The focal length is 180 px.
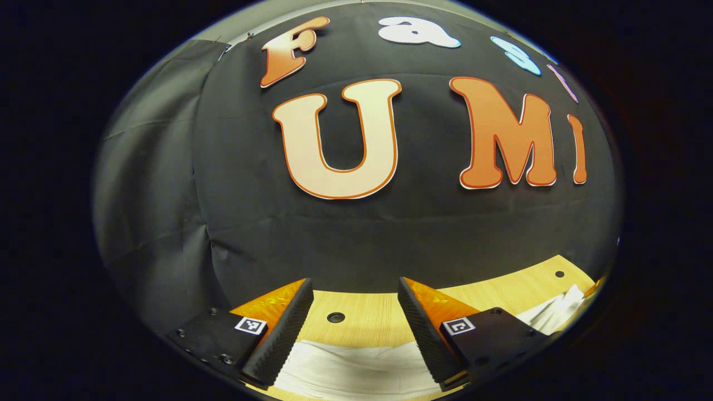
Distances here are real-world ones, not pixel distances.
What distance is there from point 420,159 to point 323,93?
12.37 inches

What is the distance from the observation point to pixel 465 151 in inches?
13.35

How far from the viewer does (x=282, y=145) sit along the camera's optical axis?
0.45 meters

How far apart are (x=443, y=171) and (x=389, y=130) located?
16.3 centimetres

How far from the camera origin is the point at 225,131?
1.351 feet

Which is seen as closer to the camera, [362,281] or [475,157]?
[475,157]

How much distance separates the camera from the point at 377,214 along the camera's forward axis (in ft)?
1.42

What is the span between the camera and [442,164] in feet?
1.19

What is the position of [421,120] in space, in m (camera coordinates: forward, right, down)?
(0.342, 0.146, -0.218)

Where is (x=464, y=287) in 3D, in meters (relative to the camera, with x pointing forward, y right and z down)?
(0.477, 0.374, 0.323)

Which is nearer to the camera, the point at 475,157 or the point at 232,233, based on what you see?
the point at 475,157

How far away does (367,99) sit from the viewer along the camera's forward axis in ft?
1.15

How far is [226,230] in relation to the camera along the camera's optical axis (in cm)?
44.9

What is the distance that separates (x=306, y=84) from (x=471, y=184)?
525mm

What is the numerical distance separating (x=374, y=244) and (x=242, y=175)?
0.45 m

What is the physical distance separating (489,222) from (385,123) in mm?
385

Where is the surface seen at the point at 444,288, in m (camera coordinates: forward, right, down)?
(0.477, 0.287, 0.309)

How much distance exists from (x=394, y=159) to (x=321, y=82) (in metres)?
0.32

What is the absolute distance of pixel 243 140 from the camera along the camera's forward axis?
1.455ft

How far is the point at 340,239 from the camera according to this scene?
471 millimetres
